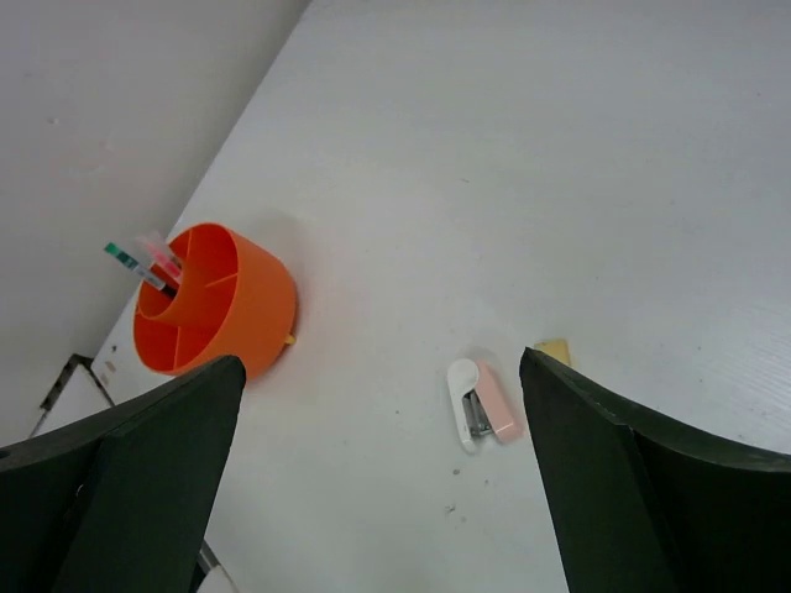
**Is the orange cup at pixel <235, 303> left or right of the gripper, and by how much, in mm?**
130 mm to the left

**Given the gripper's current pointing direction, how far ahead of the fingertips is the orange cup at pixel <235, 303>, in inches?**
7.1 in

